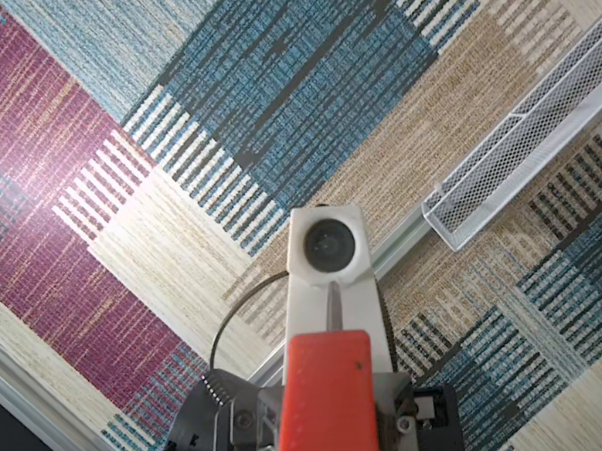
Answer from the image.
Looking through the camera, the point at [24, 303] is about 765 millimeters away.
The point at [413, 191] is at a depth of 625 millimeters.
The estimated depth of the point at [428, 306] from the camera is 644 millimeters.
